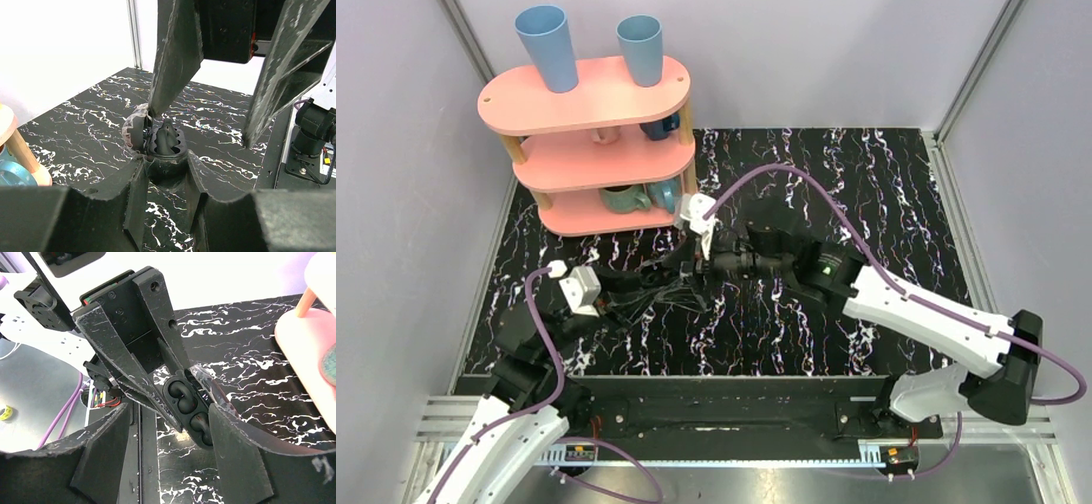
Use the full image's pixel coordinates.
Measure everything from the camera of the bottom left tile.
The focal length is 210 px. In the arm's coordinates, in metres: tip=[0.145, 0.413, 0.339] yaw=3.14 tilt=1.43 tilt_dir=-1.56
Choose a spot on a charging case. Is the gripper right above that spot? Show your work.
Charging case: pixel (190, 412)
Going straight down, the gripper lands at: (170, 418)
Gap right in the image: about 0.016 m
Gap up in the image: about 0.001 m
Image right, in the arm's axes = (cos(yaw), sin(yaw)) = (cos(3.14), sin(3.14)) = (-1.000, 0.002)
Image up, in the arm's axes = (-sin(yaw), cos(yaw)) = (-0.002, -1.000)
Move = gap right * image right + gap up * image up = 0.016 * (-1.000, 0.002) + 0.001 * (-0.002, -1.000) = (-0.016, -0.001) m
Target = tip + move = (0.145, 0.413) + (-0.016, -0.001) = (0.129, 0.412) m
Length of the move = sqrt((-0.016)^2 + (-0.001)^2) = 0.016 m
Lined up (within 0.02 m)? 0.016 < 0.02, so yes
